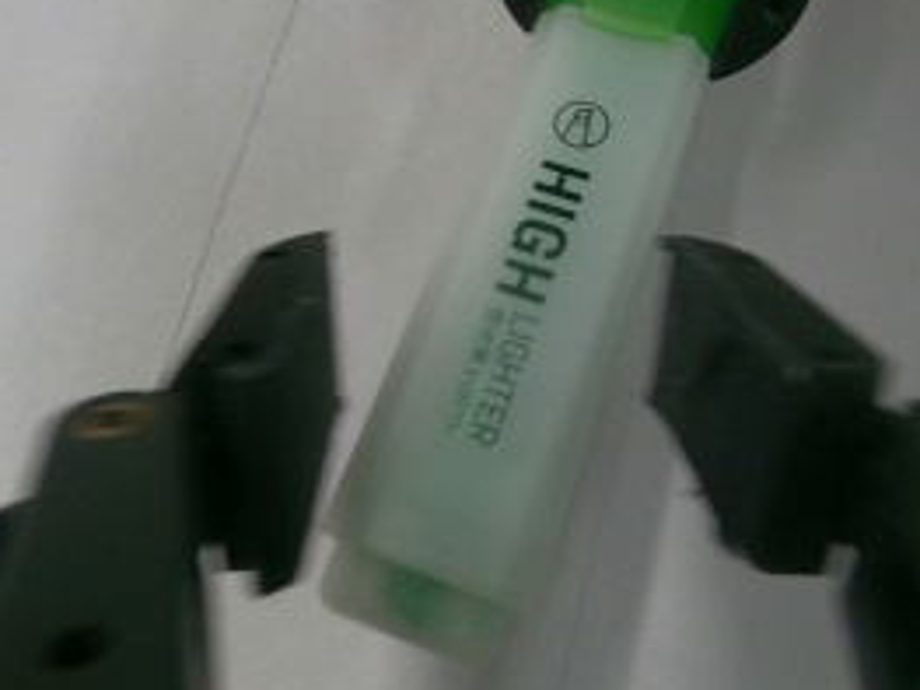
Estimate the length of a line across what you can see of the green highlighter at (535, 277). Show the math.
Real span ≈ 2.4 cm
Edges: (448, 242), (627, 314)
Span in the image = √((627 - 448)² + (314 - 242)²) = 193 px
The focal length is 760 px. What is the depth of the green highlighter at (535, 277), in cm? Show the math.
Depth = focal length × real span / span in the image = 760 × 2.4 / 193 = 9.5 cm
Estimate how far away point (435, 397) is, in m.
0.09
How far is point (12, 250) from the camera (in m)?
0.17
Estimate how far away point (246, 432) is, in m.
0.08
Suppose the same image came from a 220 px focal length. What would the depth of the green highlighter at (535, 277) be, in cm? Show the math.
Depth = focal length × real span / span in the image = 220 × 2.4 / 193 = 2.7 cm
